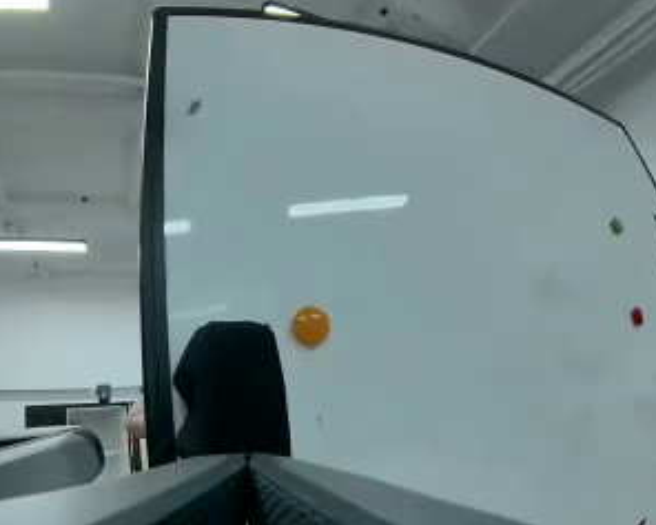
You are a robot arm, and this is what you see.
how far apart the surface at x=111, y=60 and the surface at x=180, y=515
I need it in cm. My estimate is 278.9 cm.
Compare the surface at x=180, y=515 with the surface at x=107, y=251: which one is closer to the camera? The surface at x=180, y=515, it seems.
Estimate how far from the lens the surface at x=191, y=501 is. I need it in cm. 6.8 cm or so.
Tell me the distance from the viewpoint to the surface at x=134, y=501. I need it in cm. That's 6.0 cm.
